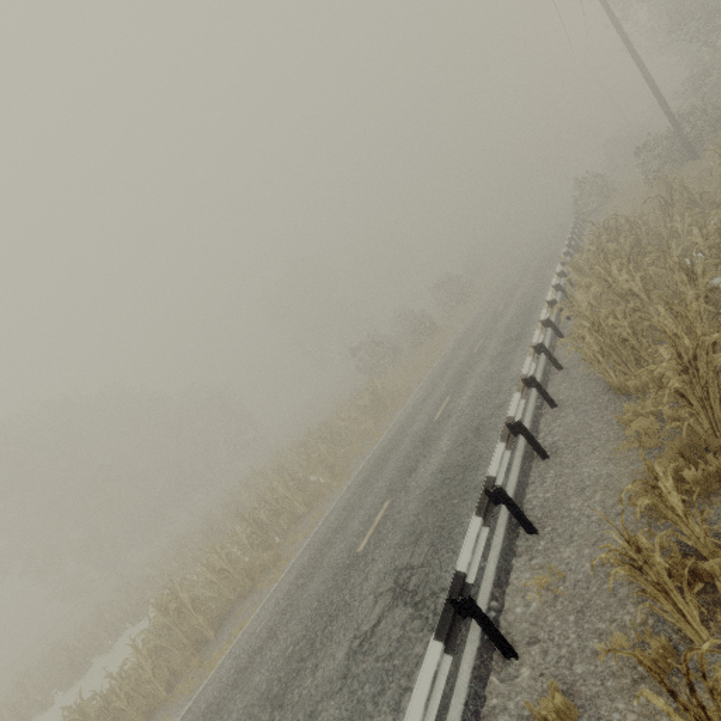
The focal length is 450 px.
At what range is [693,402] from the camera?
5527mm

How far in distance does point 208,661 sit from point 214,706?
2.76m

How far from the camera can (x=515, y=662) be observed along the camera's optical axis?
5.09m

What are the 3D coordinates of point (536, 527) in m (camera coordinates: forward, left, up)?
(6.93, -2.60, -2.52)

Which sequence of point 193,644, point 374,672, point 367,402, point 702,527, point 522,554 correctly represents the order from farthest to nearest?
point 367,402, point 193,644, point 522,554, point 374,672, point 702,527

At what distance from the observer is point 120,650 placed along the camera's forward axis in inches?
841

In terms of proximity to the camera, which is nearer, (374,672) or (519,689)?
(519,689)

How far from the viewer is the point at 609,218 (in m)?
15.4

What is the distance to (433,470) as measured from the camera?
1101 centimetres

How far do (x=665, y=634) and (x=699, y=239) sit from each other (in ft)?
32.1

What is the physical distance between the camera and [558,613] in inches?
210

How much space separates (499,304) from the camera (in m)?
26.1

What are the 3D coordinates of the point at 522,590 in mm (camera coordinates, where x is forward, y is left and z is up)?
(5971, -2071, -2997)

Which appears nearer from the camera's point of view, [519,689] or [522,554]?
[519,689]

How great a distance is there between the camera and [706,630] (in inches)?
162

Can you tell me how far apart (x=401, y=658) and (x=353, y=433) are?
19.2 metres

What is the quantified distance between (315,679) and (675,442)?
19.7ft

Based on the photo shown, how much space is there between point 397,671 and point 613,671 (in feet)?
8.78

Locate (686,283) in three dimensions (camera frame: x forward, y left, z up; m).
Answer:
(8.41, -5.69, 1.35)

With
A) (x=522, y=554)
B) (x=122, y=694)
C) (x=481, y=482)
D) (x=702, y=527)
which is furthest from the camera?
(x=122, y=694)

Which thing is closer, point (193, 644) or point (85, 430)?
point (193, 644)
